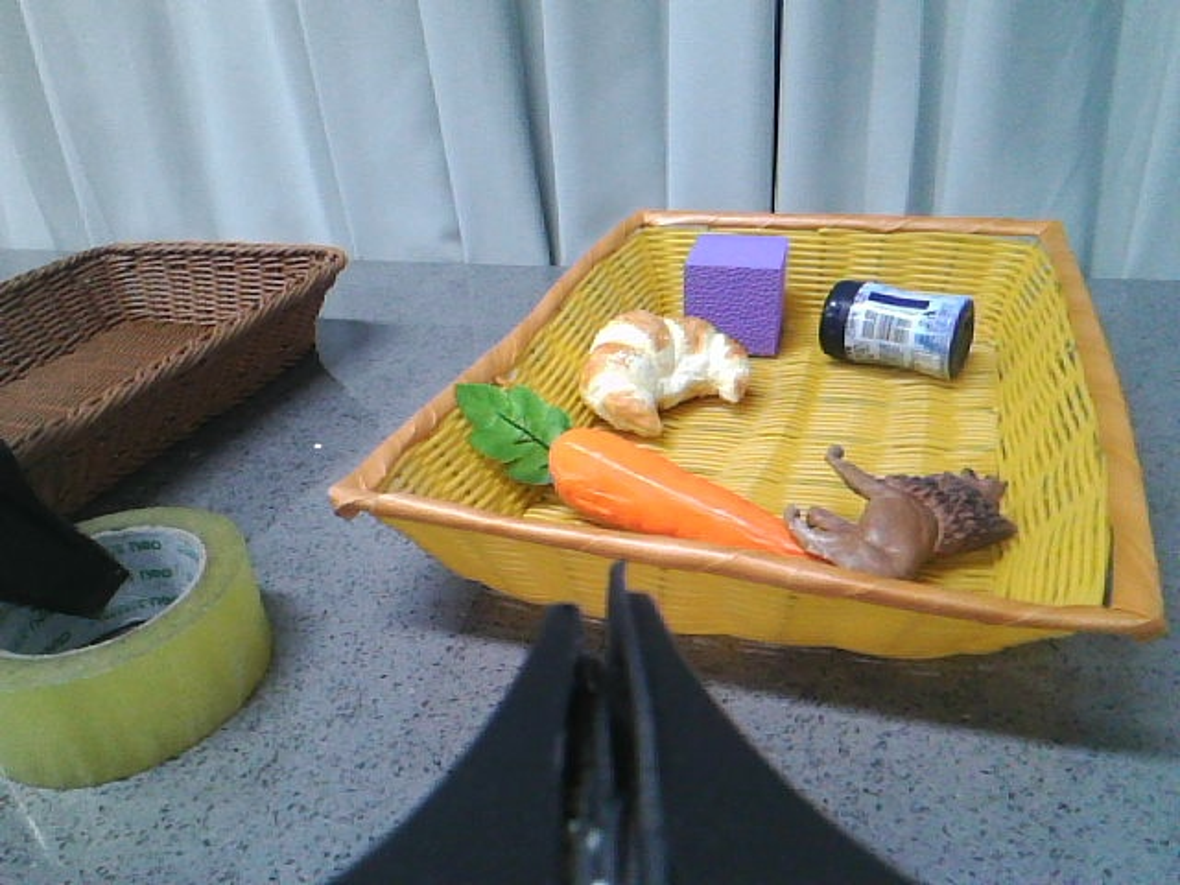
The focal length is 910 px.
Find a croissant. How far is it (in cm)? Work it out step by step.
Position in the image: (649, 360)
Endpoints: (583, 365), (746, 386)
Size in the image = √((746 − 583)² + (386 − 365)²) = 164 px
Physical size ≈ 9.5 cm
Distance from the camera = focal length × physical size ÷ size in the image = 910 × 9.5 ÷ 164 = 52.7 cm
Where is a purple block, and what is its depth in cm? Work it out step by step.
Position in the image: (734, 271)
Endpoints: (685, 288), (784, 296)
Size in the image = √((784 − 685)² + (296 − 288)²) = 99 px
Physical size ≈ 6.1 cm
Distance from the camera = focal length × physical size ÷ size in the image = 910 × 6.1 ÷ 99 = 56.1 cm
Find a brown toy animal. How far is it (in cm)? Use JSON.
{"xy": [941, 515], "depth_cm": 37.1}
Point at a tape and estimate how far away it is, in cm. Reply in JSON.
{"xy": [107, 696], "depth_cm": 31.6}
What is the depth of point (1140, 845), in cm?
28.0
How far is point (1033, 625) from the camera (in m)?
0.288
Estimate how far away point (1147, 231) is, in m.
0.680
